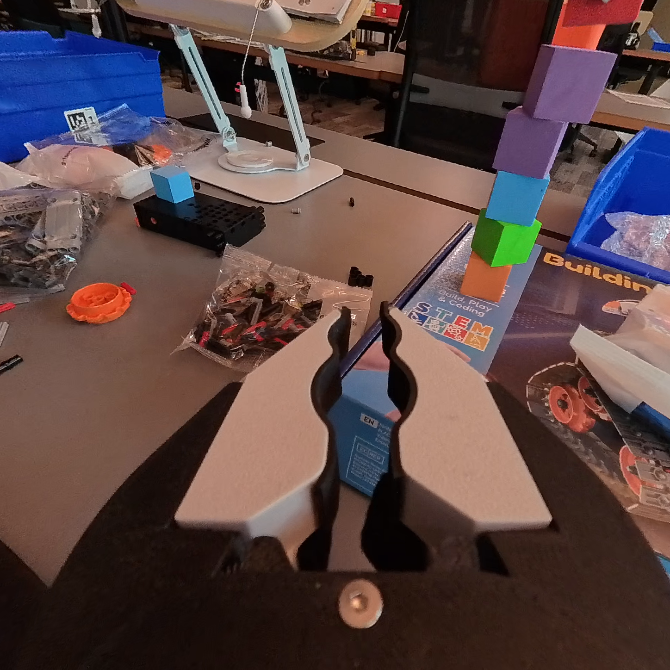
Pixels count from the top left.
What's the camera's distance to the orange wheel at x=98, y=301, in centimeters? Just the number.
28.9

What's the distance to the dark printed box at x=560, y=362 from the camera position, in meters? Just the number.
0.187

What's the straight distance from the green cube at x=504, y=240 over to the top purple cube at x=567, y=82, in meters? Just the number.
0.072

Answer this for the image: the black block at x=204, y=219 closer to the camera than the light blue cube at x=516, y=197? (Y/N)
N

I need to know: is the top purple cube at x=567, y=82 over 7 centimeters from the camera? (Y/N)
Y

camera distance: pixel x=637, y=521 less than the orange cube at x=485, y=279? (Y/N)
Y

